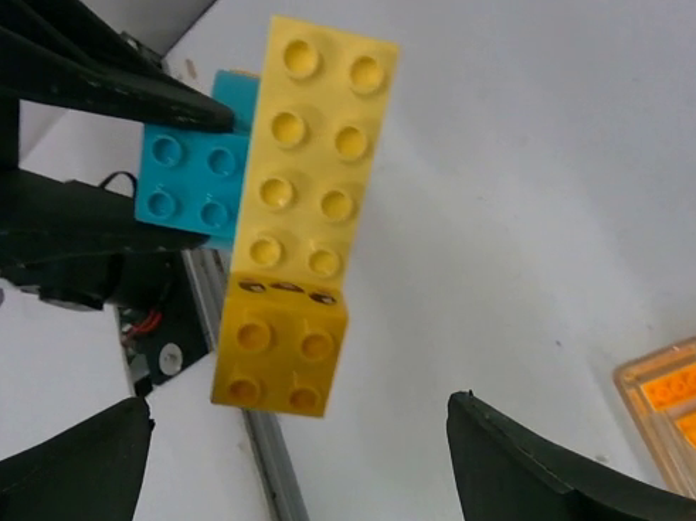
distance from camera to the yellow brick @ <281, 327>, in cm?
around 14.2 centimetres
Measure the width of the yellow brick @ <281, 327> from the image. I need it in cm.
around 3.1 centimetres
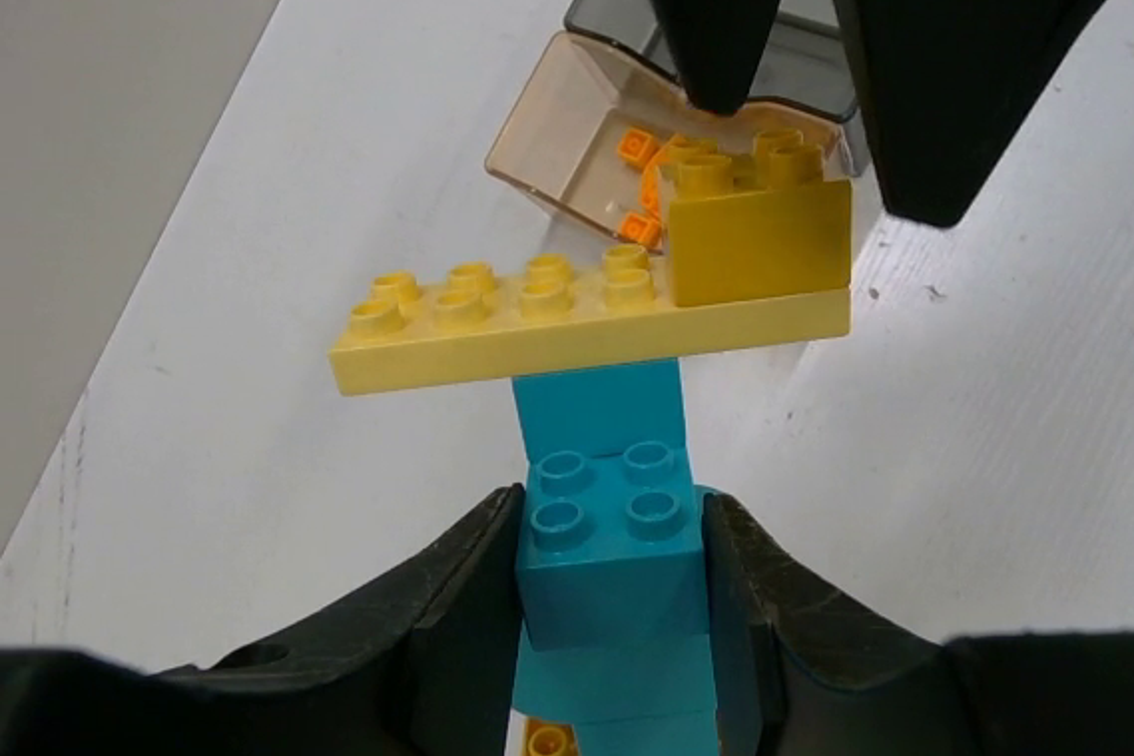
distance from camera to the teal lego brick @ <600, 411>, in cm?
around 14.9 centimetres
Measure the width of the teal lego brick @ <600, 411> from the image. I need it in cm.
around 1.7 centimetres
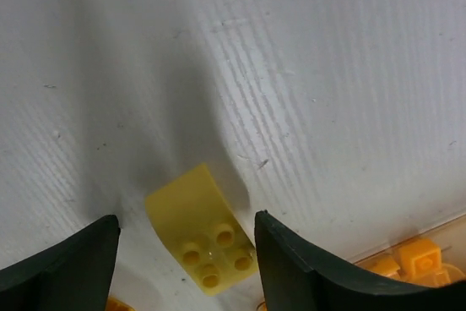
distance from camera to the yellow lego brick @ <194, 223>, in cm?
around 13.5 centimetres
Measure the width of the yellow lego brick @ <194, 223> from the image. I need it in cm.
around 3.0 centimetres
